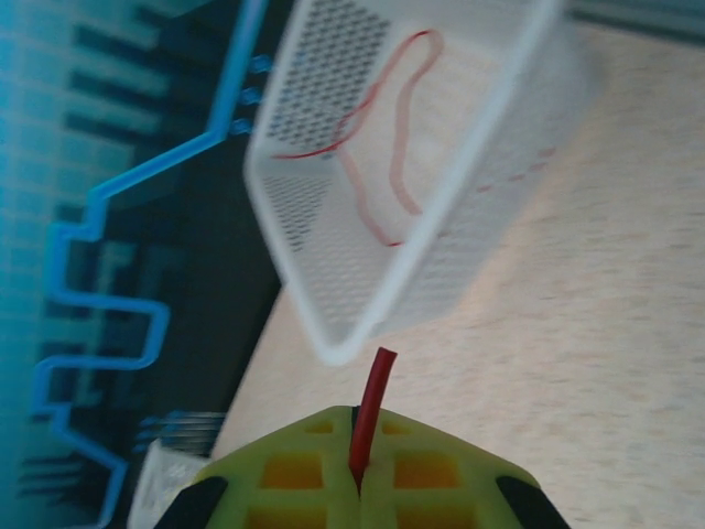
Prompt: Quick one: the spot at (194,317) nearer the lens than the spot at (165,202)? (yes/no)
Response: No

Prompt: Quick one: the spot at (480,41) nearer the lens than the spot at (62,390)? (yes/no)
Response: Yes

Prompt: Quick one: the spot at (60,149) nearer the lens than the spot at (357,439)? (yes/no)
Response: No

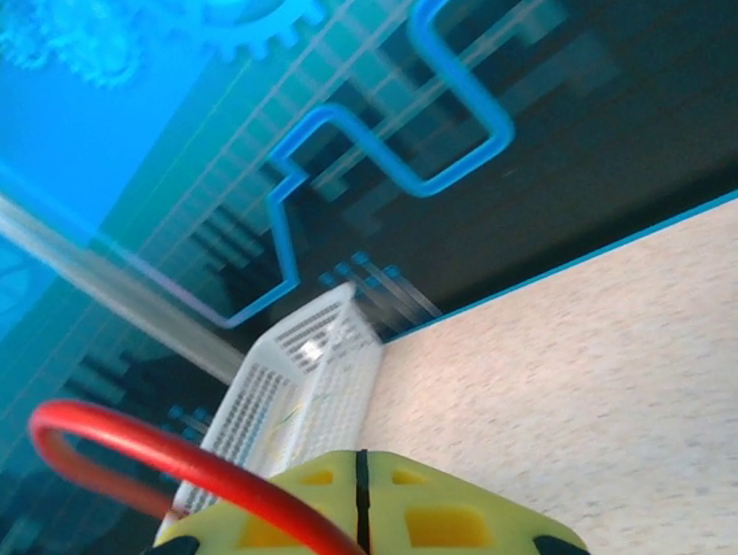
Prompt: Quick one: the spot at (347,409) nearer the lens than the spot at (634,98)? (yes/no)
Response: No

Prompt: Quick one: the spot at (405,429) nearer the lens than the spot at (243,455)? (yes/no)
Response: Yes

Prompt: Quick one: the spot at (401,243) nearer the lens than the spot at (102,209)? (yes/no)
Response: Yes

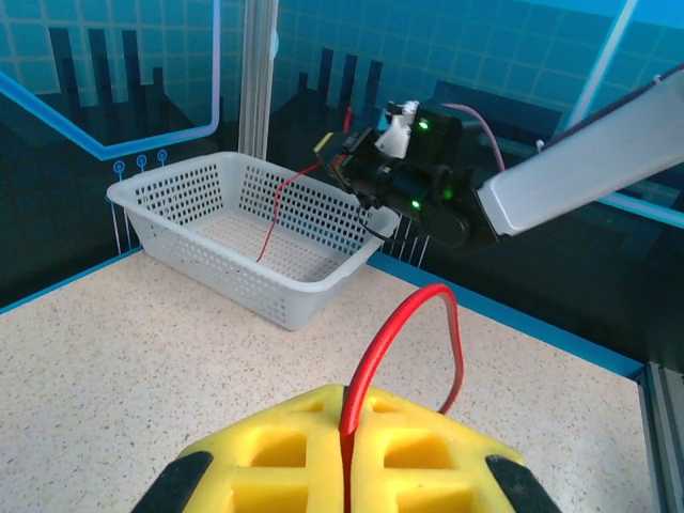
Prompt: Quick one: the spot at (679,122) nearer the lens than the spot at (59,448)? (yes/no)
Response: Yes

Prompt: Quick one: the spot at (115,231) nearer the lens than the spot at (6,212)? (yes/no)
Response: No

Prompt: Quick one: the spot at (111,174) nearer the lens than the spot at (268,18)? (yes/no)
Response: Yes

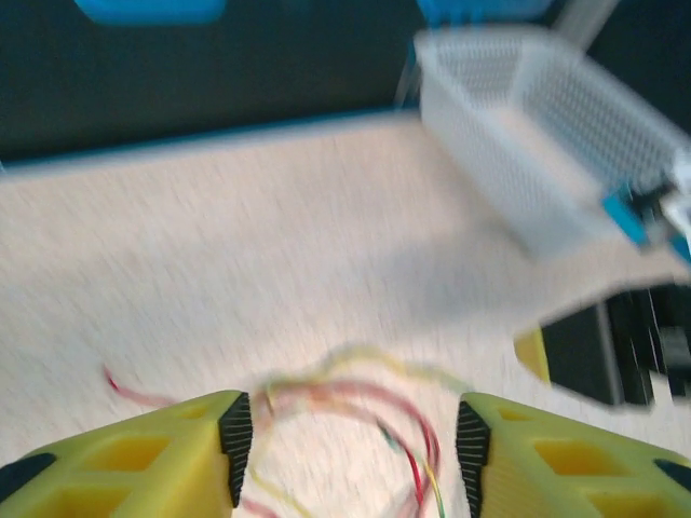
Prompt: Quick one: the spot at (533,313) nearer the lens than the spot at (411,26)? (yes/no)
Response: Yes

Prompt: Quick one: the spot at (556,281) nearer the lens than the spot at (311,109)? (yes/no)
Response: Yes

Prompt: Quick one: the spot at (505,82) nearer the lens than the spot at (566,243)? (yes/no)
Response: No

